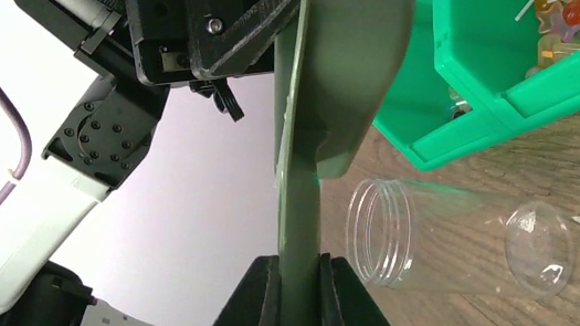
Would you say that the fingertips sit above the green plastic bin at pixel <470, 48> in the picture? No.
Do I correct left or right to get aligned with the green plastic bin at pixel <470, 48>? Easy: right.
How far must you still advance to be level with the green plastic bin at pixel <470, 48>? About 195 millimeters along the axis.
